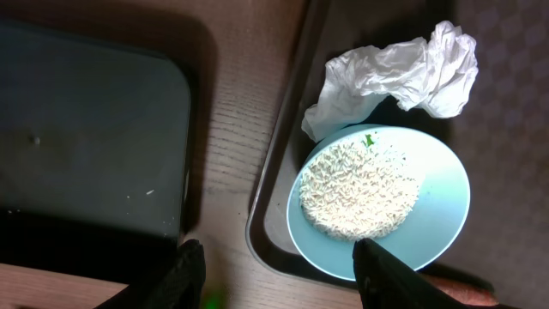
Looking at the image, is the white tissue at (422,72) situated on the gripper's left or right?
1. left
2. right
2.
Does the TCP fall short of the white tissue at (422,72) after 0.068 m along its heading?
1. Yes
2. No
1.
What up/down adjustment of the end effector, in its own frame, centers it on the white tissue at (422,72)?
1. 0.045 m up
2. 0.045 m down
1.
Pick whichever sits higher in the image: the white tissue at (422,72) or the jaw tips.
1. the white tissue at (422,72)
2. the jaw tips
1.
